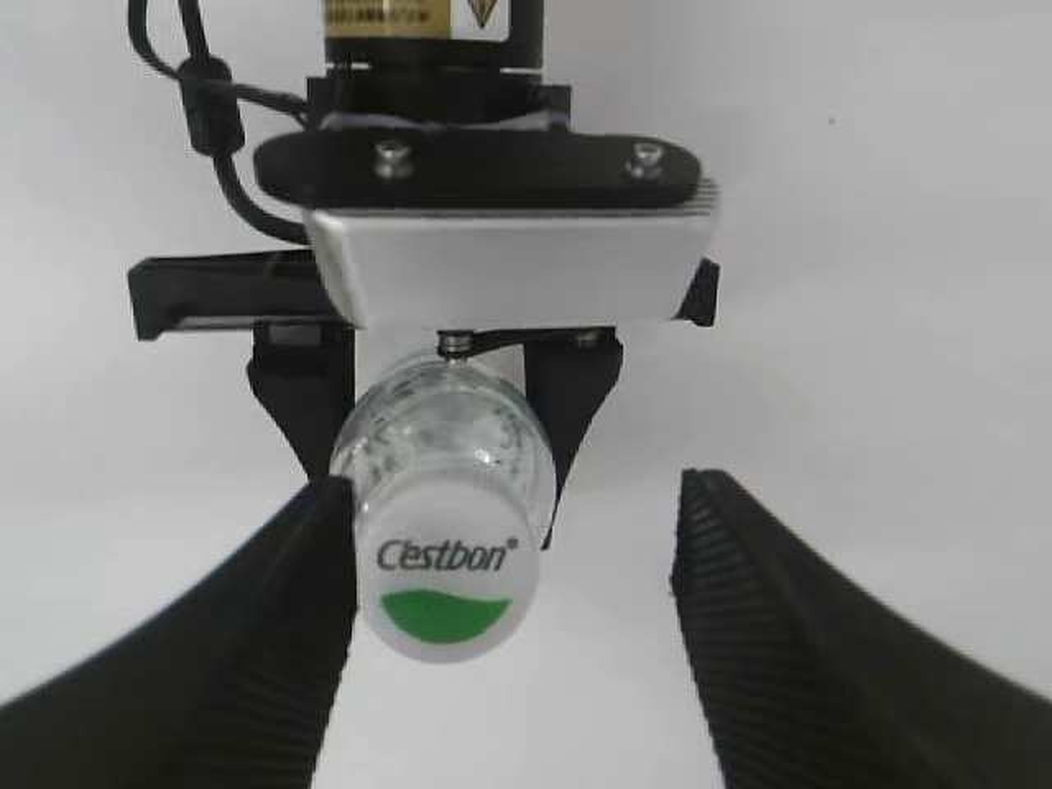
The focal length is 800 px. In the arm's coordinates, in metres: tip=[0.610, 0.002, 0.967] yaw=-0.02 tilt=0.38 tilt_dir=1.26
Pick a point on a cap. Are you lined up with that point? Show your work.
Cap: pixel (446, 584)
Spot straight below the gripper: (509, 507)
Gap right in the image ~ -0.011 m
Gap up in the image ~ -0.012 m
Image right, in the arm's axes = (cos(yaw), sin(yaw)) = (cos(-0.02), sin(-0.02)) = (1.000, -0.020)
Image up, in the arm's axes = (-sin(yaw), cos(yaw)) = (0.020, 1.000)
Move = gap right * image right + gap up * image up = -0.011 * (1.000, -0.020) + (-0.012) * (0.020, 1.000) = (-0.011, -0.012) m
Goal = tip + move = (0.610, 0.002) + (-0.011, -0.012) = (0.599, -0.010) m
Distance to move = sqrt((-0.011)**2 + (-0.012)**2) = 0.016 m
Lined up (within 0.02 m)? 0.016 < 0.02, so yes
